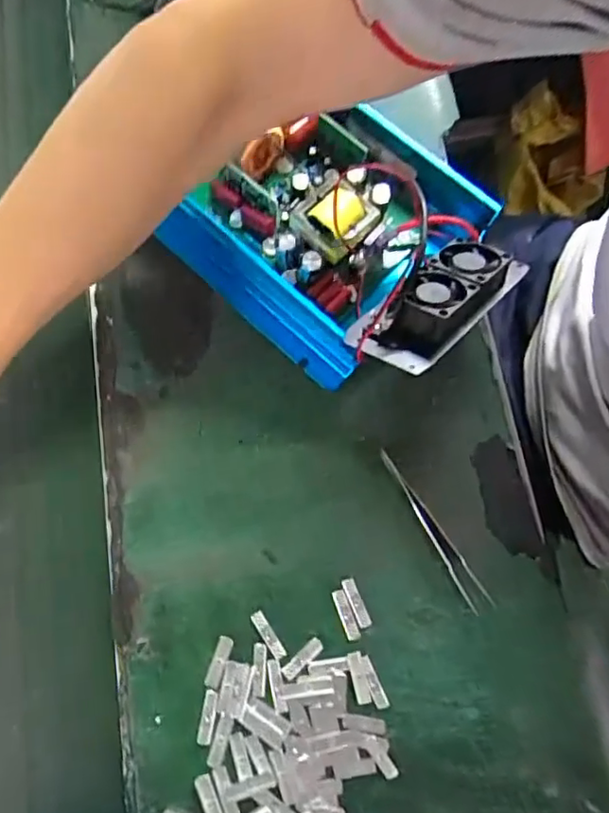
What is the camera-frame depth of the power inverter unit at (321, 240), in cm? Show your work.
Edge pixels: (226, 166), (439, 360)
Actual span across the line of sight ~ 19.8 cm
Span in the image = sqrt((439 - 226)**2 + (360 - 166)**2) = 288 px
Focal length ~ 570 px
Depth = focal length * actual span / span in the image = 570 * 19.8 / 288 = 39.2 cm
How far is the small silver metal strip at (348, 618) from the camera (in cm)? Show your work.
Edge pixels: (337, 590), (355, 641)
Actual span across the line of sight ~ 3.4 cm
Span in the image = sqrt((355 - 337)**2 + (641 - 590)**2) = 54 px
Depth = focal length * actual span / span in the image = 570 * 3.4 / 54 = 35.9 cm
